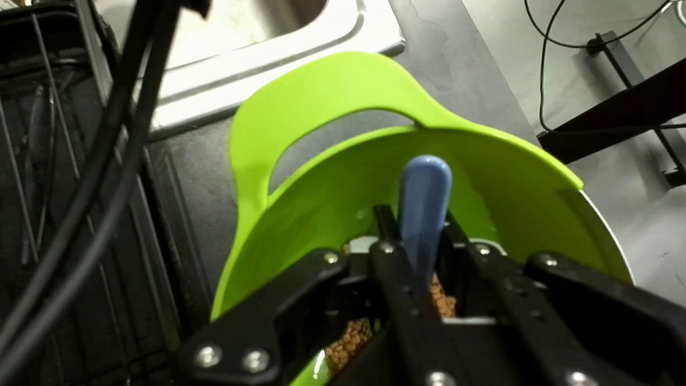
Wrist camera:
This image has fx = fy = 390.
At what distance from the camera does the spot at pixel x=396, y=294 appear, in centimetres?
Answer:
About 9.6 centimetres.
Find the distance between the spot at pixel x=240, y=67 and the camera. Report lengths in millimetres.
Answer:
About 276 millimetres.
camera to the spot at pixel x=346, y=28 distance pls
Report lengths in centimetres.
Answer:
About 29.5 centimetres.
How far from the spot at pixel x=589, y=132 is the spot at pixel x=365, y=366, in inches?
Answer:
About 25.9 inches.
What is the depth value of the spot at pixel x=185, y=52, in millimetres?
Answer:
About 414 millimetres.
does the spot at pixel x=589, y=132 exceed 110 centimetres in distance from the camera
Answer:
No.
